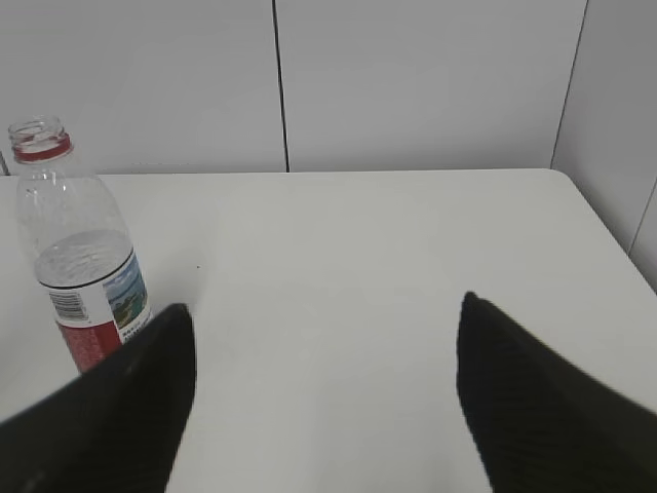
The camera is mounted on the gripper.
(1) Tell me the distance from the viewpoint to the bottle seen at (77, 258).
Solution: ~12.9 inches.
(2) Depth-wise, how much farther is point (478, 159) than point (319, 408)?
Solution: ~14.1 inches.
(3) How far does point (316, 116) lie from the point of view of this shot?
Solution: ~27.9 inches.
(4) How far does point (385, 264) lie from the point of view of this shot?
Solution: ~21.2 inches.
